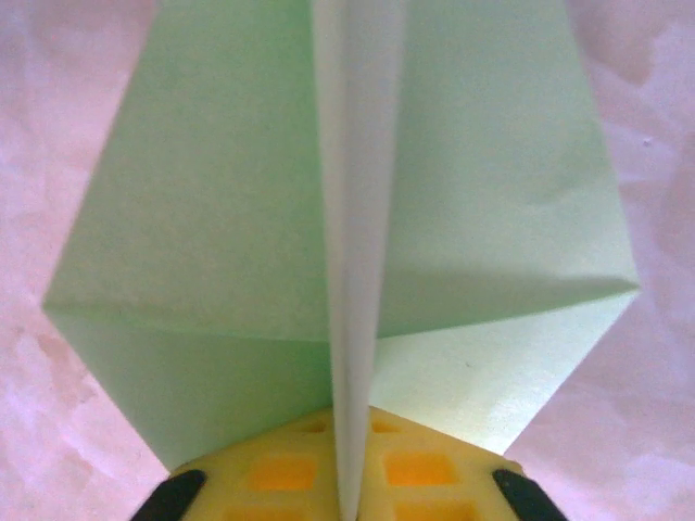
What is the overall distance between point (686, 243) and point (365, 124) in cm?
6.0

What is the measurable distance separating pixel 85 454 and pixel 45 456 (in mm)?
15

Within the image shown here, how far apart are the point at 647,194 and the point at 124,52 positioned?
105 mm

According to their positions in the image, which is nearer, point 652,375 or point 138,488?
point 652,375

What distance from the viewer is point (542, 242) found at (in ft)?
0.243

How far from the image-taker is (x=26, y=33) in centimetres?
9.1

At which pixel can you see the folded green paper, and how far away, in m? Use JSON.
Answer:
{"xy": [206, 217], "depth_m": 0.070}

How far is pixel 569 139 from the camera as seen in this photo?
7.5cm

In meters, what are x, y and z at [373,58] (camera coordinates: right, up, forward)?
(0.004, 0.036, 0.074)

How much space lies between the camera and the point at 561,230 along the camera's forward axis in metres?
0.075

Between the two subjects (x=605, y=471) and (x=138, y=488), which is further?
(x=138, y=488)

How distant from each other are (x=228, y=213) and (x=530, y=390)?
6.6cm

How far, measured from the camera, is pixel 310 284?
0.217 feet

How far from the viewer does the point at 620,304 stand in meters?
0.078

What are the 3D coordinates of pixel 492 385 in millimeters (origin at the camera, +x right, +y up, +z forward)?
(27, -23, 80)

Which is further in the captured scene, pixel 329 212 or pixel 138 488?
pixel 138 488

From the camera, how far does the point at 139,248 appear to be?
0.069 m

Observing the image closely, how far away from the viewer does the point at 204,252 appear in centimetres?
6.7
